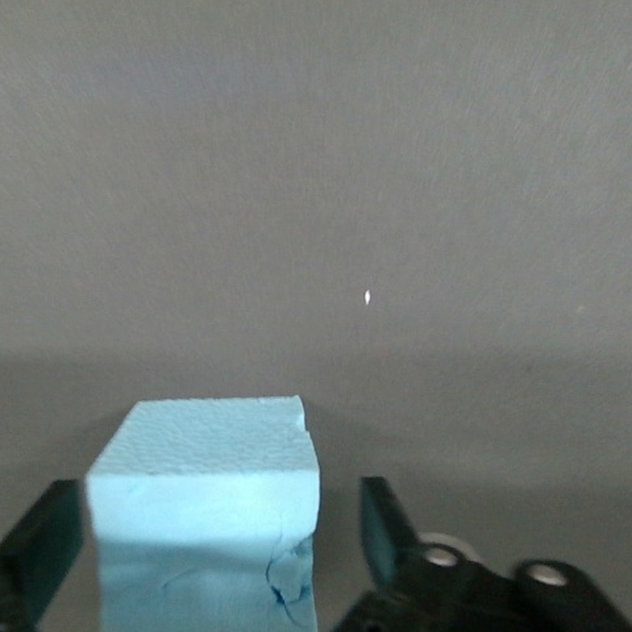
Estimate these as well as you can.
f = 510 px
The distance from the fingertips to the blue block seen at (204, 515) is 37 mm.
